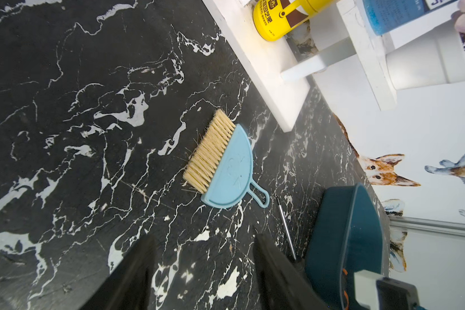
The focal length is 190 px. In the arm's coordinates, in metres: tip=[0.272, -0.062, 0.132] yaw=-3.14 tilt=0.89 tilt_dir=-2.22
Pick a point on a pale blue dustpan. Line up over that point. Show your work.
Pale blue dustpan: at (228, 189)
Where the gripper would land: (133, 210)
Offset right in the image ~ 0.125 m
Offset up in the image ~ 0.016 m
Image right, in the arm's axes = (cos(yaw), sin(yaw)) = (cos(-3.14), sin(-3.14)) = (-1.000, -0.002)
Image up, in the arm's axes = (-sin(yaw), cos(yaw)) = (0.002, -1.000)
Move = offset right * image right + offset up * image up = 0.125 * (-1.000, -0.002) + 0.016 * (0.002, -1.000) = (-0.125, -0.016) m
Goal = tip + move = (0.272, -0.062) + (-0.125, -0.016) = (0.147, -0.078) m
Distance to move = sqrt((-0.125)**2 + (-0.016)**2) = 0.126 m
Lined up already (within 0.02 m)? 0.126 >= 0.02, so no
